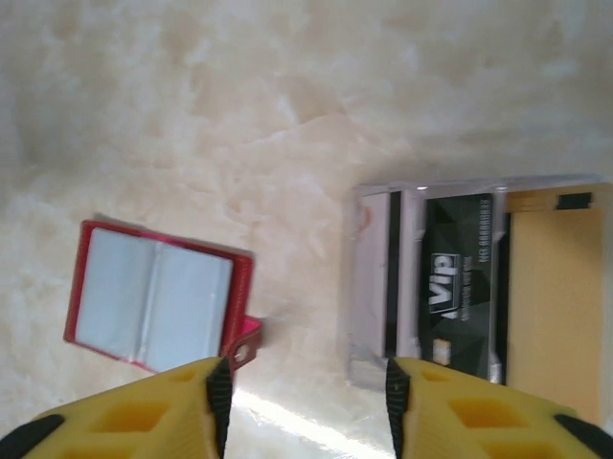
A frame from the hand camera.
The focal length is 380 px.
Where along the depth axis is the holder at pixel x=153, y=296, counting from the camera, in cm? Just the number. 28.0
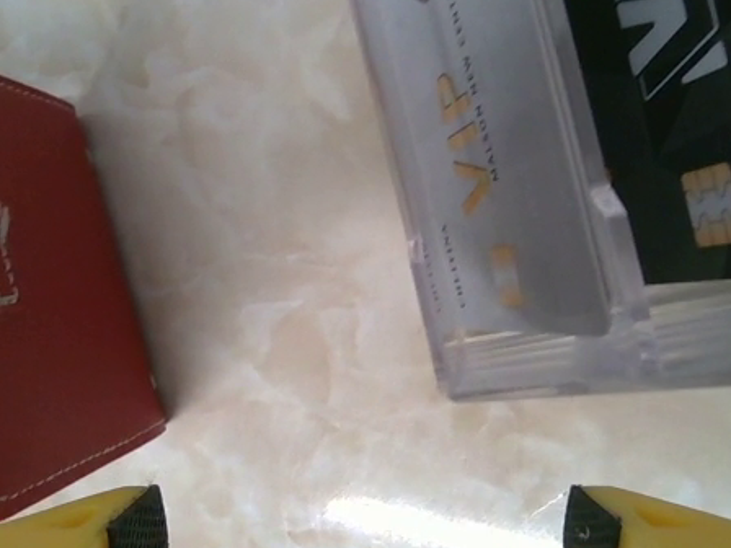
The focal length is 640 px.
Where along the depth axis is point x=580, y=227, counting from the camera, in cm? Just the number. 9.0
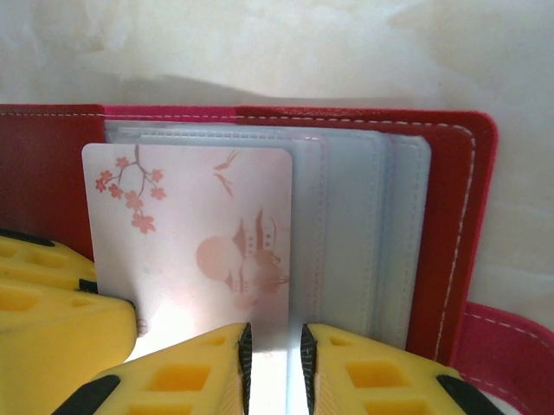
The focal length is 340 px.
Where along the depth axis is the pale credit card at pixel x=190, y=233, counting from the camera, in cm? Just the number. 8.9
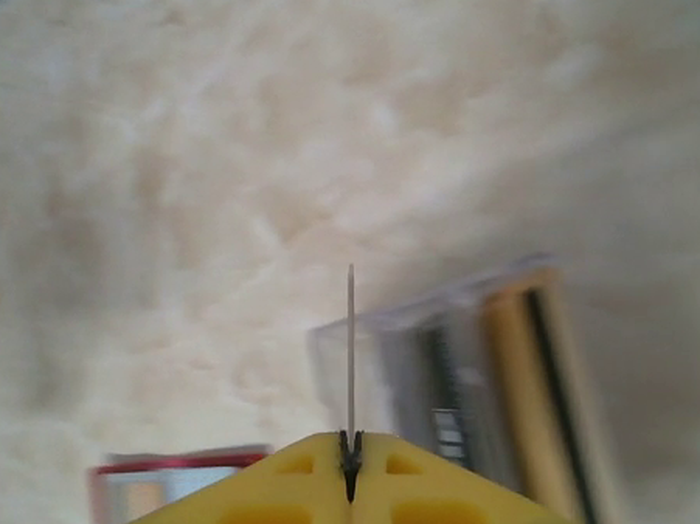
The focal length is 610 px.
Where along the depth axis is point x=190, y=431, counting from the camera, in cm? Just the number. 33.7
